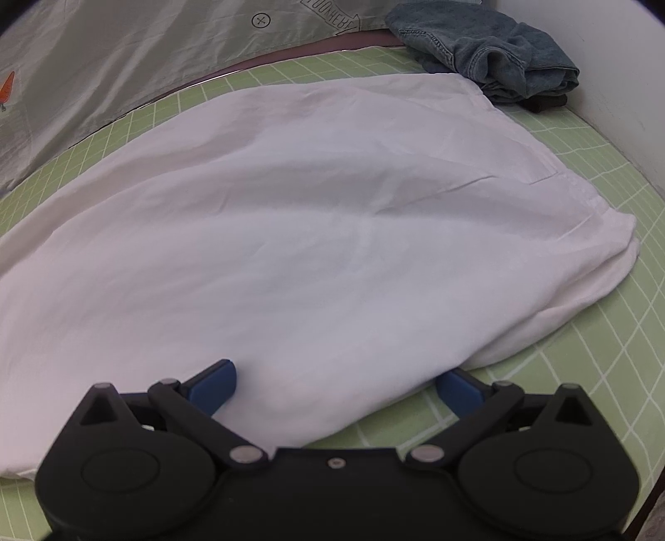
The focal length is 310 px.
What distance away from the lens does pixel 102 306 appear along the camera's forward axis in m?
0.151

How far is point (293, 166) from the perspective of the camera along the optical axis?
182 millimetres

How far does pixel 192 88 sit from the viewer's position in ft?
1.190

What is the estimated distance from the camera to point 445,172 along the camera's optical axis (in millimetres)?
185

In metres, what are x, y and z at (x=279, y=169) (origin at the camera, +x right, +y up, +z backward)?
(-0.040, 0.076, -0.183)

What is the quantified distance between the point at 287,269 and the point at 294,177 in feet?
0.201

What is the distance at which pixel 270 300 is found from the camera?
0.525 feet

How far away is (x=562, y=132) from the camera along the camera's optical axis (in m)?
0.310

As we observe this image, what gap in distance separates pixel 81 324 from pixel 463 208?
264mm

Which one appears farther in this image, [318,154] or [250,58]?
[250,58]

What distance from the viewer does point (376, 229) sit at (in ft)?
0.598

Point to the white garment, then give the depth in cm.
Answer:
[312, 233], 17.9 cm

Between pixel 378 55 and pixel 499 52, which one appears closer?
pixel 499 52

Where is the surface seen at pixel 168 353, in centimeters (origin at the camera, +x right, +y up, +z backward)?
(-9.2, -3.4, -14.3)

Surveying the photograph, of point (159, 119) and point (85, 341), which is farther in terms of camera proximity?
point (159, 119)

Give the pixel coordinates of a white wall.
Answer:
[615,63]

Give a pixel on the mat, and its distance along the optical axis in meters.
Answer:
[603, 354], 0.151 meters

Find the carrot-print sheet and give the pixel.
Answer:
(104, 75)

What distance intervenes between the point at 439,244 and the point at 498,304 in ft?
0.170

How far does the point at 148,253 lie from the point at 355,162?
145 millimetres

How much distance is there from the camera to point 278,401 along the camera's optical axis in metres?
0.132
